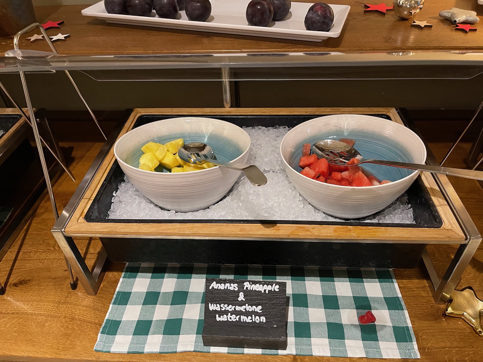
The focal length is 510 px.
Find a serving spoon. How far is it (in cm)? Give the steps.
Pixel: (208, 156)
Edge pixels: (180, 147), (265, 178)
Apparent size = sqrt((265 - 180)^2 + (178 - 147)^2) = 90 px
True size ≈ 14.1 cm
Depth = focal length * true size / apparent size = 510 * 14.1 / 90 = 79.9 cm
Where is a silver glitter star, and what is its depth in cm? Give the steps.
Pixel: (459, 16)
Edge pixels: (439, 13), (479, 19)
Apparent size = sqrt((479 - 439)^2 + (19 - 13)^2) = 40 px
True size ≈ 6.5 cm
Depth = focal length * true size / apparent size = 510 * 6.5 / 40 = 82.9 cm
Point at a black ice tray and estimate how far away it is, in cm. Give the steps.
Pixel: (116, 176)
Edge pixels: (106, 176), (430, 196)
Apparent size = sqrt((430 - 106)^2 + (196 - 176)^2) = 325 px
True size ≈ 49.3 cm
Depth = focal length * true size / apparent size = 510 * 49.3 / 325 = 77.4 cm
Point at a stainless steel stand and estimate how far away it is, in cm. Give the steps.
Pixel: (36, 131)
Edge pixels: (31, 24), (73, 289)
Apparent size = sqrt((73 - 31)^2 + (289 - 24)^2) = 268 px
True size ≈ 37.7 cm
Depth = focal length * true size / apparent size = 510 * 37.7 / 268 = 71.7 cm
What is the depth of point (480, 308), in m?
0.775
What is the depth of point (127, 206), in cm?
79.3
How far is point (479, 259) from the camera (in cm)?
86.7
